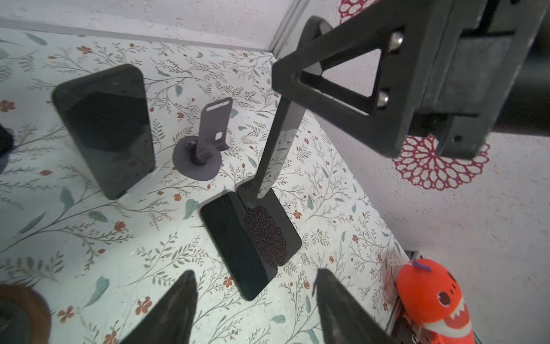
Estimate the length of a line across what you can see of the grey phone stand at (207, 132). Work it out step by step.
Actual size ≈ 13.8 cm
Edges: (188, 177), (223, 98)
Apparent size = √((223 - 188)² + (177 - 98)²) = 86 px
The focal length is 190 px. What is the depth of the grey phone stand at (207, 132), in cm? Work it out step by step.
Depth = focal length × actual size / apparent size = 190 × 13.8 / 86 = 30.5 cm
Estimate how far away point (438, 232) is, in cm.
49.0
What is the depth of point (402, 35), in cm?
7.6
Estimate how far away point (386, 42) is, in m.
0.08
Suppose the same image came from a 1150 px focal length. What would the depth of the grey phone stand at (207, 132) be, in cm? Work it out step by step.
Depth = focal length × actual size / apparent size = 1150 × 13.8 / 86 = 184.5 cm
